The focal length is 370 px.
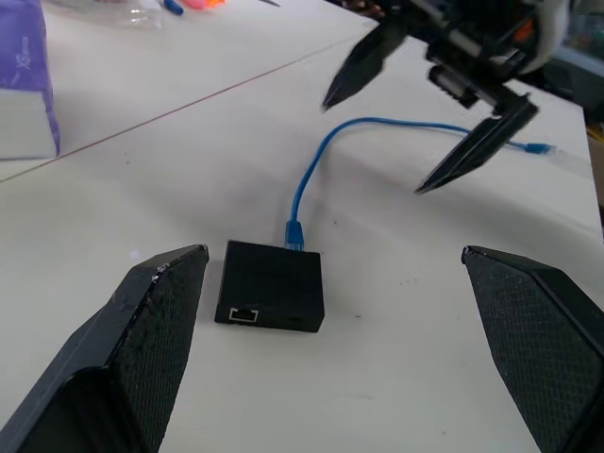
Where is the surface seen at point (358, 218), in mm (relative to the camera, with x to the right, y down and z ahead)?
(41, -8, 271)

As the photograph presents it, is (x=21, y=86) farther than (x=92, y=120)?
No

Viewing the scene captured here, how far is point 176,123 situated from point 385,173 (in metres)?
0.18

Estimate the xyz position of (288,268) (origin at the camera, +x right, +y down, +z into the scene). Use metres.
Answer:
(-0.007, 0.021, 0.202)

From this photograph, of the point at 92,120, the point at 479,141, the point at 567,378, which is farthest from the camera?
the point at 92,120

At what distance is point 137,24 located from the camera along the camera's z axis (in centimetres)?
39.9

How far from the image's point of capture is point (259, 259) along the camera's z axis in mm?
201

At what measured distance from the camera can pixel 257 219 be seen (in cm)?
24.4

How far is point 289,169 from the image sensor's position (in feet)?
0.95

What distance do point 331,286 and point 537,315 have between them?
0.506 feet

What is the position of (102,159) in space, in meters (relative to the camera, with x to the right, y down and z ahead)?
(-0.133, -0.047, 0.247)

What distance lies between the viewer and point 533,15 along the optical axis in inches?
6.52

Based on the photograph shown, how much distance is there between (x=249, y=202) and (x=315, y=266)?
74mm

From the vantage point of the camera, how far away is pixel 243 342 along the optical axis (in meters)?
0.18

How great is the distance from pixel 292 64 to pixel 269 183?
0.745ft

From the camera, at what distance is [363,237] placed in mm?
258

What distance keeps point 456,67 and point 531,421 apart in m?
0.19

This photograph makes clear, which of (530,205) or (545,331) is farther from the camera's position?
(530,205)

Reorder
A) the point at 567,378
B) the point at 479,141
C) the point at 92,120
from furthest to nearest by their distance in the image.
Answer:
the point at 92,120, the point at 479,141, the point at 567,378

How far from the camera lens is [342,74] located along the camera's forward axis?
236 millimetres

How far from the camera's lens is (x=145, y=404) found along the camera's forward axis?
2.57 inches

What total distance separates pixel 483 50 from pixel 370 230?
129mm

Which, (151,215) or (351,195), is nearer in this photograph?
(151,215)
